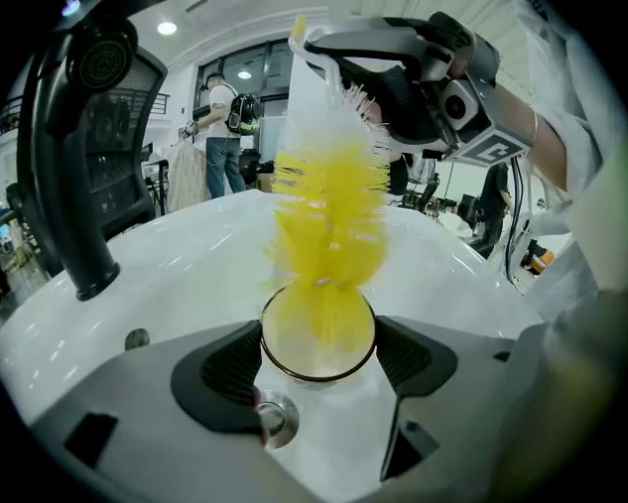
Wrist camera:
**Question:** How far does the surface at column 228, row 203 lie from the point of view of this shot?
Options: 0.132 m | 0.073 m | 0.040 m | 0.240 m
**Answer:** 0.240 m

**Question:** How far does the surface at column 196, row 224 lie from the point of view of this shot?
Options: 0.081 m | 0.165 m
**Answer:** 0.165 m

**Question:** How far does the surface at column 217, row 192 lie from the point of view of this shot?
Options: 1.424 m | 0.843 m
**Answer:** 1.424 m

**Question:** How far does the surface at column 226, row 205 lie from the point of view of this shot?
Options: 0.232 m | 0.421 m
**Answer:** 0.232 m

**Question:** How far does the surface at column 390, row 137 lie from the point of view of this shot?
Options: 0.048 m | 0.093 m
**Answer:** 0.093 m

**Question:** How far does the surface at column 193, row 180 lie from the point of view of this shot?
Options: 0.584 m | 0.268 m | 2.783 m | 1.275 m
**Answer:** 1.275 m

